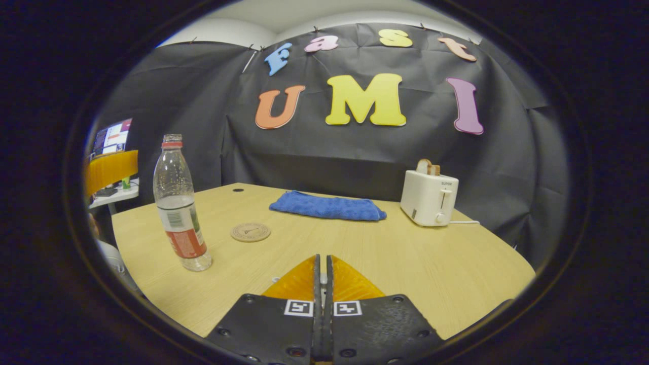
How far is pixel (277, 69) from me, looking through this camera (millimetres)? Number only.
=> 776
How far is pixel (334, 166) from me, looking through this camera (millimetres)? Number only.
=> 692
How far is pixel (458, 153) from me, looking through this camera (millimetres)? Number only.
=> 474
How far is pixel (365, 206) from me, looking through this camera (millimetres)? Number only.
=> 510
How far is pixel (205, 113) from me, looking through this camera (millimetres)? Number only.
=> 743
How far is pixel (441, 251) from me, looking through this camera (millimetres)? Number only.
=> 252
